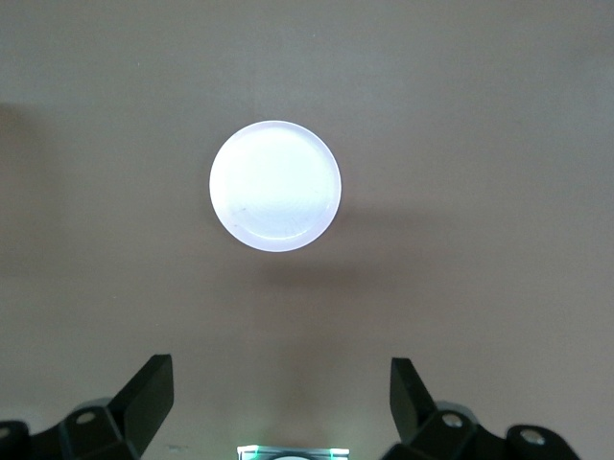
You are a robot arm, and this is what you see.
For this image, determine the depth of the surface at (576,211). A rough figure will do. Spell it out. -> fifty-four centimetres
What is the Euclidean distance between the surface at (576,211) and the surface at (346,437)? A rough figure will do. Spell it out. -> fifty-two centimetres
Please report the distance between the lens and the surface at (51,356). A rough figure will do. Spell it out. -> sixty-one centimetres
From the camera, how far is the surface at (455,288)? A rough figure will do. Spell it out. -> fifty-seven centimetres
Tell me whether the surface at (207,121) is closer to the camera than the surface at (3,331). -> yes
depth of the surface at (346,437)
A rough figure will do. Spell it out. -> sixty-four centimetres
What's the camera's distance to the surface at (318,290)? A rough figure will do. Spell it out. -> fifty-eight centimetres
